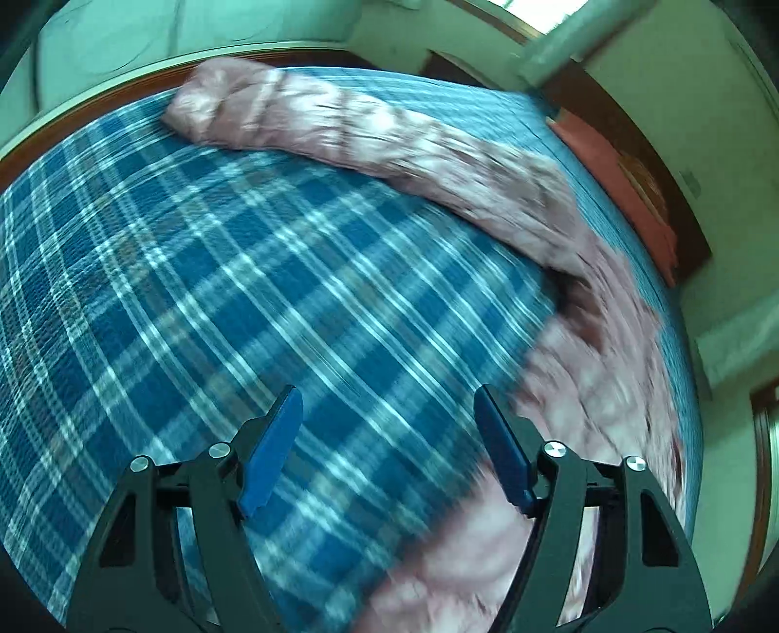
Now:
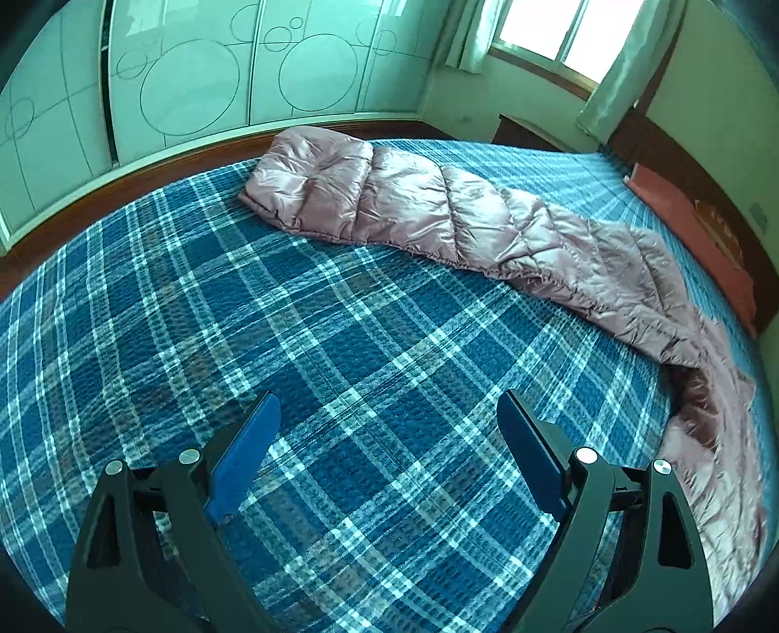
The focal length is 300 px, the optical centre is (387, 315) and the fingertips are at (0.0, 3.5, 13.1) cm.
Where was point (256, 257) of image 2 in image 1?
[173, 165]
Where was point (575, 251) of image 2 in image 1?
[459, 163]
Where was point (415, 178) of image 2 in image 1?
[311, 98]
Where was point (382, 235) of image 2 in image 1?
[275, 141]
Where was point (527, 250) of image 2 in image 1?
[405, 156]
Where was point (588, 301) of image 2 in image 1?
[462, 201]
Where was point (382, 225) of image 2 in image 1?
[274, 133]
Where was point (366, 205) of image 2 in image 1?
[264, 119]
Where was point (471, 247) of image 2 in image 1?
[349, 149]
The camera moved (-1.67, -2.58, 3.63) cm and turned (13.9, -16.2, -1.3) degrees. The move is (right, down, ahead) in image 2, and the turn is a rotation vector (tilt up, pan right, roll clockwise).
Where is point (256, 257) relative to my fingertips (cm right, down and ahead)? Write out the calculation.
Match in image 1: (173, 165)
Lens distortion: too large to triangulate
Depth by eye: about 14.8 cm
Right of the camera: about -7.0 cm
Down from the camera: about -3.1 cm
Offset = (right, down, depth) - fingertips = (-7.0, -3.1, 14.8) - (0.0, 3.5, 13.1) = (-7.0, -6.6, 1.7) cm
Between the fingers? no
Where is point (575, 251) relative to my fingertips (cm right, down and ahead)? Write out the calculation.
Match in image 1: (459, 163)
Lens distortion: too large to triangulate
Depth by eye: about 20.7 cm
Right of the camera: about 15.4 cm
Down from the camera: about -5.2 cm
Offset = (right, down, depth) - fingertips = (15.4, -5.2, 20.7) - (0.0, 3.5, 13.1) = (15.4, -8.7, 7.6) cm
Between the fingers? no
